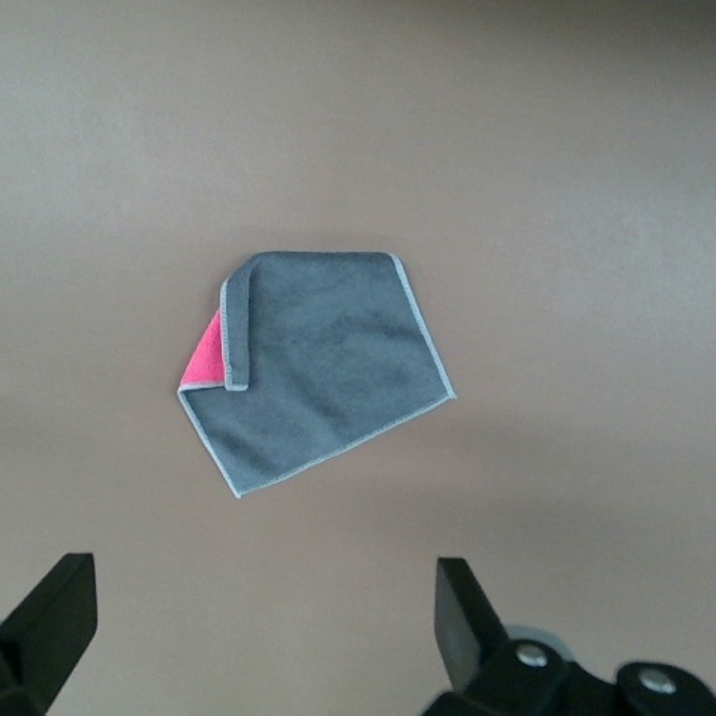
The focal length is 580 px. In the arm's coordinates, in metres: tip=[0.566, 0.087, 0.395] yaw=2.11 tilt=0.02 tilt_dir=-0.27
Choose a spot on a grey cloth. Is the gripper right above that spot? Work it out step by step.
Grey cloth: at (330, 357)
Where the gripper would land: (300, 367)
Gap right in the image ≈ 0.029 m
Gap up in the image ≈ 0.009 m
Image right, in the arm's axes = (cos(yaw), sin(yaw)) = (cos(2.11), sin(2.11)) = (-0.513, 0.858)
Image up, in the arm's axes = (-sin(yaw), cos(yaw)) = (-0.858, -0.513)
Move = gap right · image right + gap up · image up = 0.029 · (-0.513, 0.858) + 0.009 · (-0.858, -0.513) = (-0.023, 0.020) m
New position = tip + move = (0.566, 0.087) + (-0.023, 0.020) = (0.543, 0.107) m
Length of the move = √((-0.023)² + 0.020²) = 0.030 m
Lined up (within 0.02 m)? 0.030 ≥ 0.02, so no
